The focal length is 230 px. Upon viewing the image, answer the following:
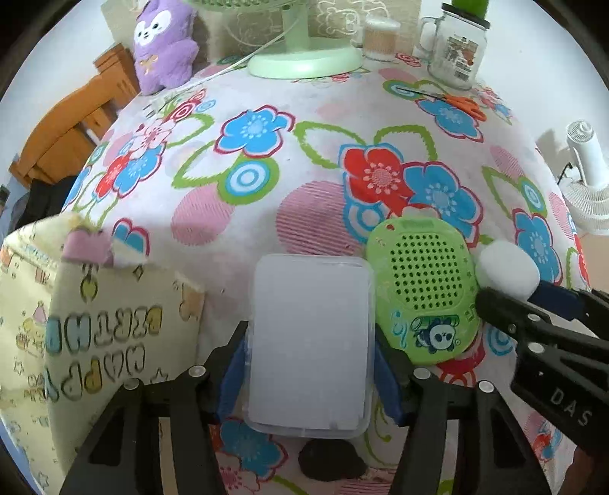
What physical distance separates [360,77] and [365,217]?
22.4cm

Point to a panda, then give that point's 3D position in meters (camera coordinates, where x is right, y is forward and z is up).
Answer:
[424,289], at (0.068, 0.122, -0.014)

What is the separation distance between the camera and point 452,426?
97 mm

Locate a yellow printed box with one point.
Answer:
(95, 324)

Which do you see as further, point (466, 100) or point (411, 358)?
point (466, 100)

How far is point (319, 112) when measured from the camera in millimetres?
194

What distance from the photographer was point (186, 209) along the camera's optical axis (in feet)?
0.53

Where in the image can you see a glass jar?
(457, 50)

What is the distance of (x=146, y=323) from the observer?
0.08m

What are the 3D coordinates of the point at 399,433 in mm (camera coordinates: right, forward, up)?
(53, 101, -96)

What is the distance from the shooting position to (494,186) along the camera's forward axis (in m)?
0.15

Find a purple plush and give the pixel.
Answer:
(164, 46)

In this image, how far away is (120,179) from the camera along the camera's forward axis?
0.19m

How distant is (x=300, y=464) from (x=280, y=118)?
0.27 metres

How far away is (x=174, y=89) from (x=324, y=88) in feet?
0.88

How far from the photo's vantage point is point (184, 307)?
0.11 metres

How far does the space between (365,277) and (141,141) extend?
1.021 feet

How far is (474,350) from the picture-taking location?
4.44 inches

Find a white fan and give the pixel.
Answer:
[586, 171]

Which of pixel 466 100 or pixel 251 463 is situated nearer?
pixel 251 463

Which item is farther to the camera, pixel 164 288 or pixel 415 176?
pixel 415 176

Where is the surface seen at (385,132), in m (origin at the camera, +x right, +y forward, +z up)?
(0.072, 0.179, 0.121)

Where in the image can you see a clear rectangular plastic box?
[310, 343]
